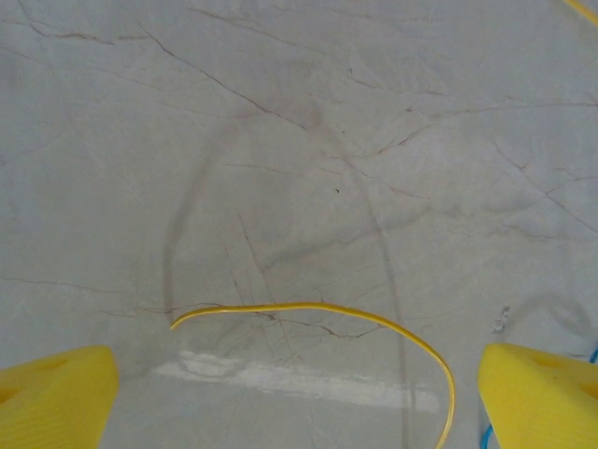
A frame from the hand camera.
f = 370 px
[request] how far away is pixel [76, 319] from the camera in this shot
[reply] 12.3 centimeters
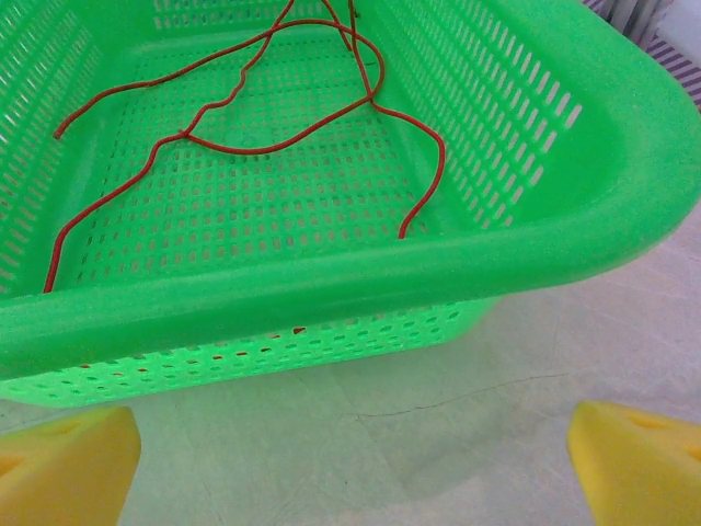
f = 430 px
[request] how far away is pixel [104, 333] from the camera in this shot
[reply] 8.3 centimeters
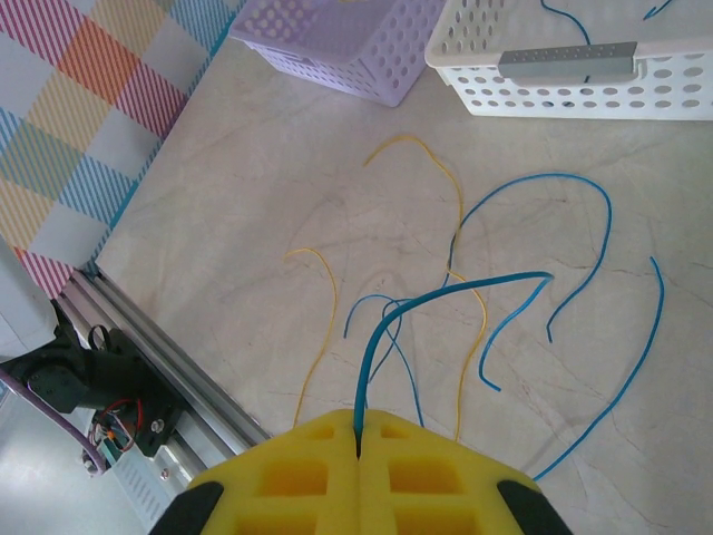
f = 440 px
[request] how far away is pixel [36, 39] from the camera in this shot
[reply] 59.9 centimeters
